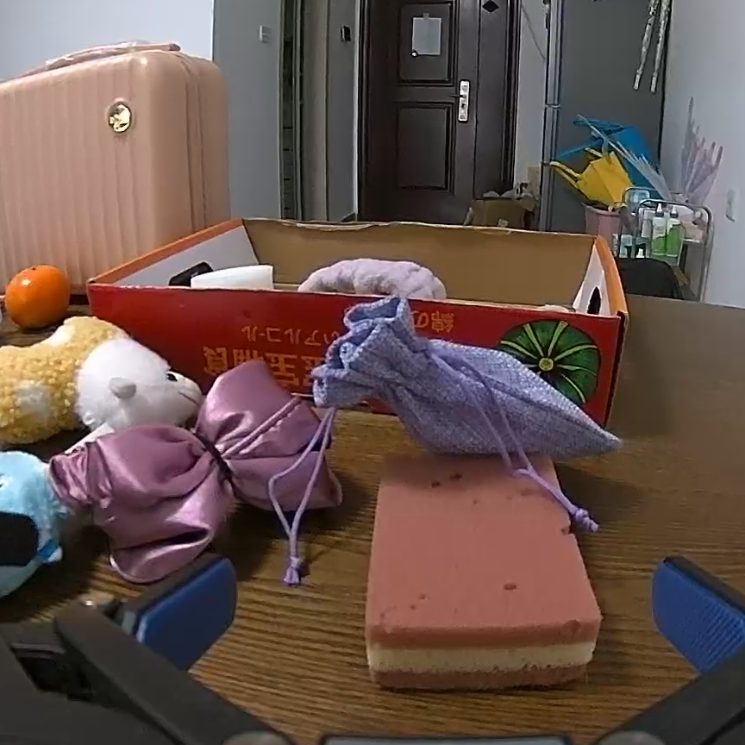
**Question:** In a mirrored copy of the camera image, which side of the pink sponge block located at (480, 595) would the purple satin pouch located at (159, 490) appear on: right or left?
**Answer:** Right.

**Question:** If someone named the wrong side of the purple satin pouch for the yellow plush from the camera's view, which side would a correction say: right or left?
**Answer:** Left.

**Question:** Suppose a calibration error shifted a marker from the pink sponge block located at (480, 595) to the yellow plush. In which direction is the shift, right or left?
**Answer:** Left.

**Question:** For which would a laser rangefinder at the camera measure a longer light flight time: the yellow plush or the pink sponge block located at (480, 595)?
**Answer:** The yellow plush.

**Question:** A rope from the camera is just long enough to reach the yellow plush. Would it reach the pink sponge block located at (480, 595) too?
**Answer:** Yes.

